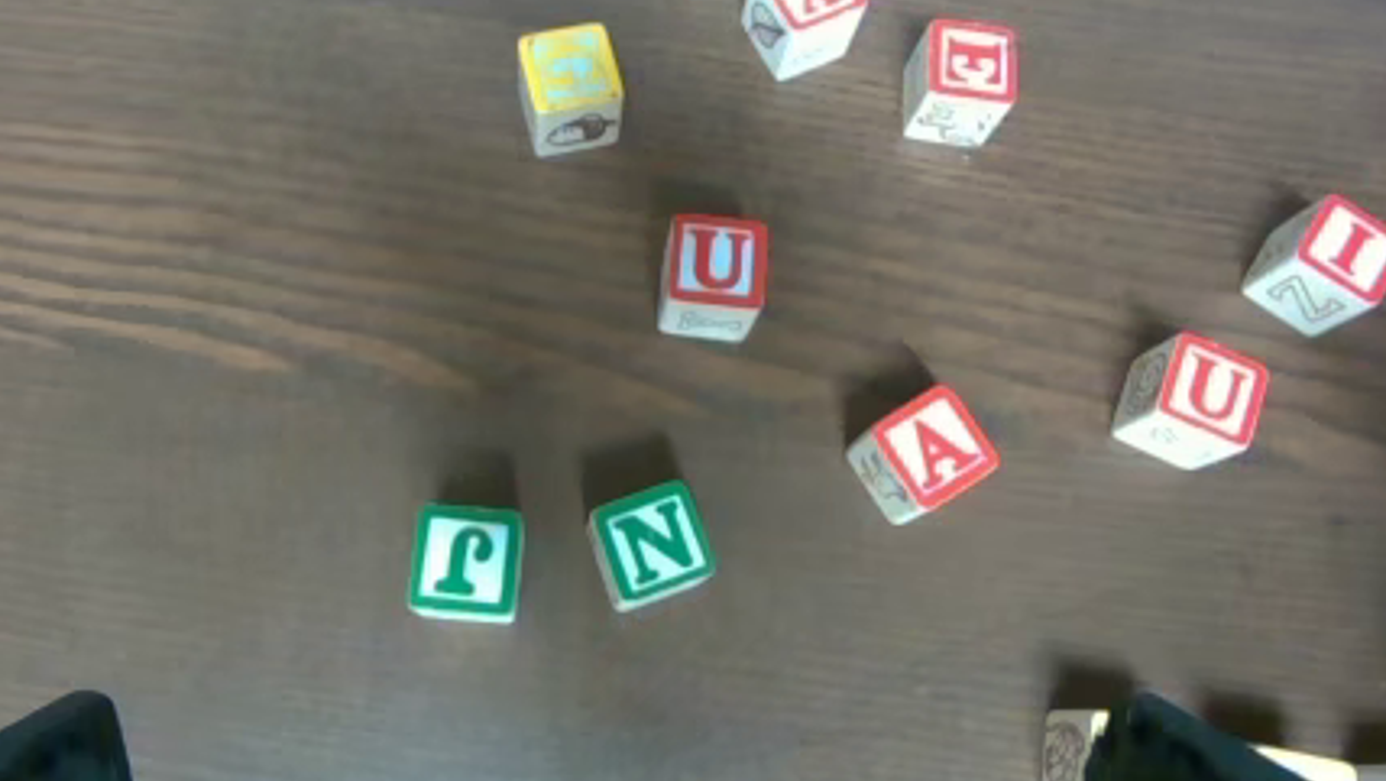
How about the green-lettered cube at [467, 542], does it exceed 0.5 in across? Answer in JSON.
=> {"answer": true}
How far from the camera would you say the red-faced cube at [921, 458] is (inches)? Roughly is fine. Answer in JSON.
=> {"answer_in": 12}
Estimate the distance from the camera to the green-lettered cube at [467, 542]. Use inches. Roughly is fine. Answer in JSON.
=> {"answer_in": 12}
